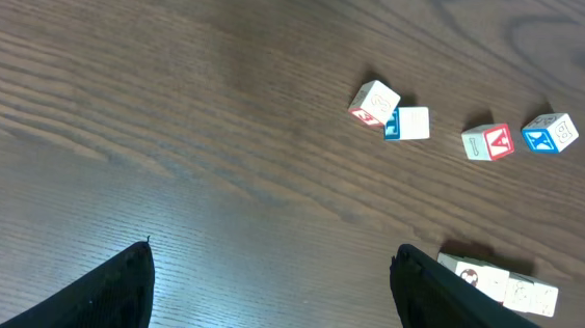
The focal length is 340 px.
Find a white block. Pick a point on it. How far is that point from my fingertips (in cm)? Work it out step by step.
Where the fingertips would meet: pixel (270, 261), depth: about 9.5 cm
White block: pixel (376, 101), depth: about 30.7 cm
Ahead = object depth - fingertip depth = 30.7 - 9.5 = 21.2 cm
Right of the fingertips: about 9.4 cm
Down from the fingertips: about -7.1 cm
Distance = sqrt(ahead^2 + right^2 + down^2) = sqrt(21.2^2 + 9.4^2 + (-7.1)^2) = 24.3 cm
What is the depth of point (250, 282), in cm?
31.2
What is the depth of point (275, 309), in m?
0.316
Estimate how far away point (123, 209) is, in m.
0.293
